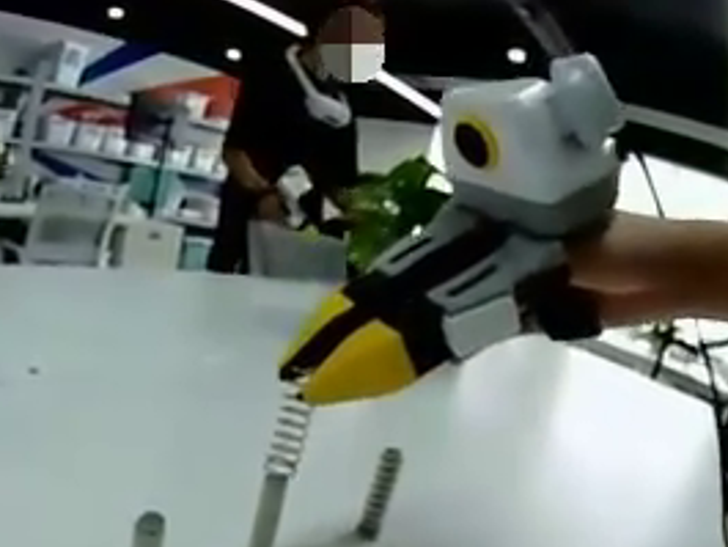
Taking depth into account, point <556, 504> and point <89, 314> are 61.7 cm apart.
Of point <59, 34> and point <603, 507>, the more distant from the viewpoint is point <59, 34>.
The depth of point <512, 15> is 427.2 cm.
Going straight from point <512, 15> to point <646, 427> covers 416.2 cm.
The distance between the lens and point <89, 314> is 71.9 cm.
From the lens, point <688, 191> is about 471.9 cm away.
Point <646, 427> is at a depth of 92.9 cm.
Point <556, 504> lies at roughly 45.8 cm from the camera.
